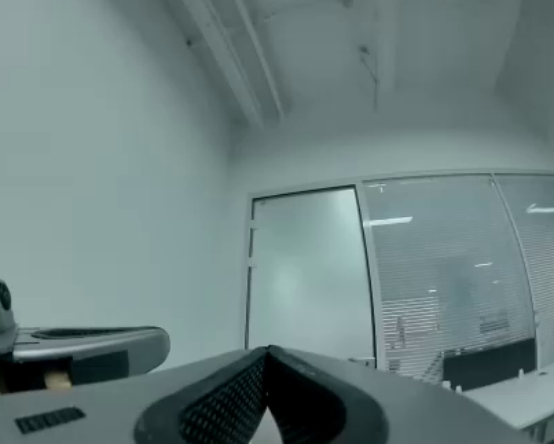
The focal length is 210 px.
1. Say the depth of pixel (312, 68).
201.2 centimeters
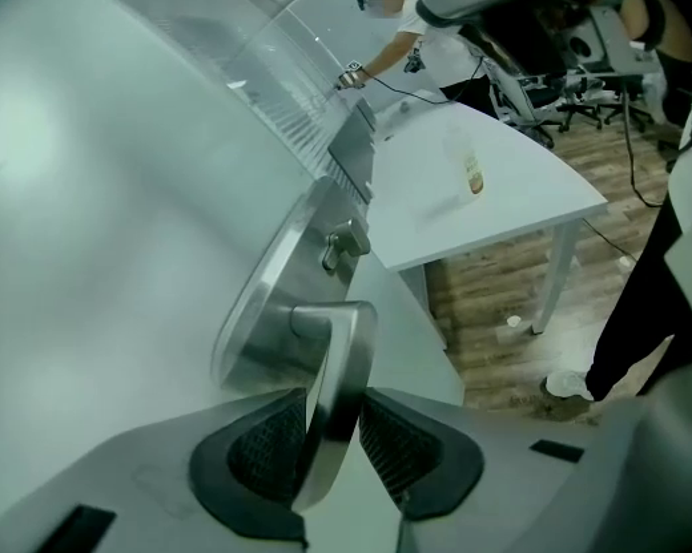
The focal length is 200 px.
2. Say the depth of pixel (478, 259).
115.6 centimeters
